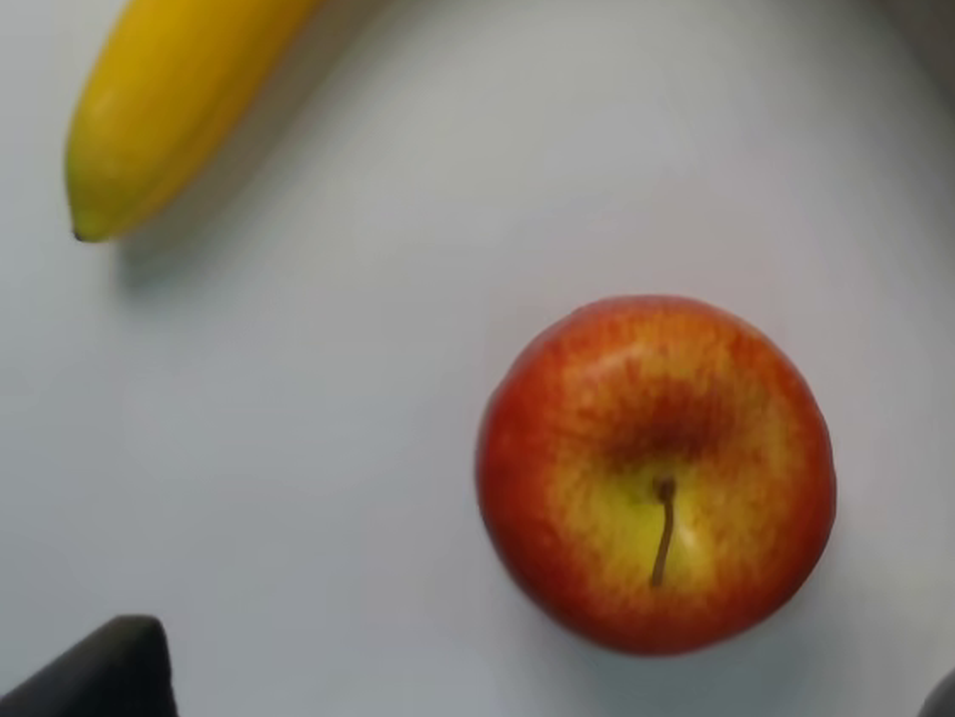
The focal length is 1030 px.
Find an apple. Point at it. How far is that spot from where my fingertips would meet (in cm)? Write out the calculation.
Where the fingertips would meet: pixel (569, 628), depth: about 12.0 cm
Apple: pixel (655, 466), depth: about 21.4 cm
Ahead = object depth - fingertip depth = 21.4 - 12.0 = 9.4 cm
Right of the fingertips: about 2.0 cm
Down from the fingertips: about -1.0 cm
Distance = sqrt(ahead^2 + right^2 + down^2) = sqrt(9.4^2 + 2.0^2 + (-1.0)^2) = 9.7 cm
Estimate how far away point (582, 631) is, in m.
0.212
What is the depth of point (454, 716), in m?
0.290
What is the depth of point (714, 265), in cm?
27.2
